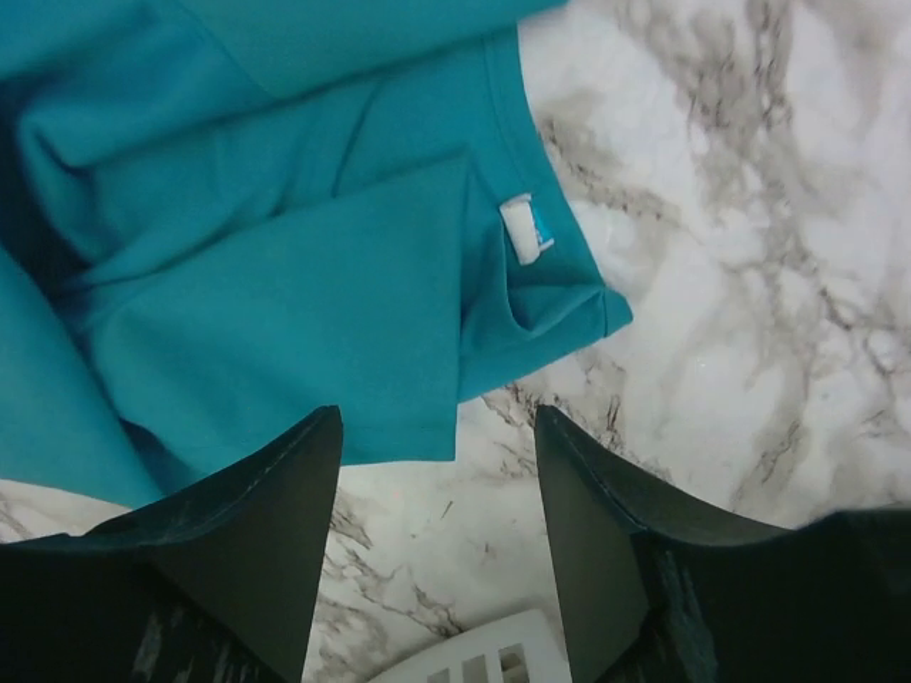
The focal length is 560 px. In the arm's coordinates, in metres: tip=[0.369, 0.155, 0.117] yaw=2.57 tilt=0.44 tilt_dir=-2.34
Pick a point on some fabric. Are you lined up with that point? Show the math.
Fabric: at (254, 192)
Spot straight below the gripper: (423, 303)
Error right in the image ≈ -0.064 m
Error up in the image ≈ 0.043 m
Image right, in the arm's axes = (cos(yaw), sin(yaw)) = (cos(2.57), sin(2.57)) = (-0.841, 0.541)
Image up, in the arm's axes = (-sin(yaw), cos(yaw)) = (-0.541, -0.841)
Move = error right × image right + error up × image up = -0.064 × (-0.841, 0.541) + 0.043 × (-0.541, -0.841) = (0.031, -0.071) m
Goal = tip + move = (0.369, 0.155) + (0.031, -0.071) = (0.400, 0.084) m
Length of the move = √(0.031² + (-0.071)²) = 0.077 m
Lined up (within 0.02 m)? 0.077 ≥ 0.02, so no
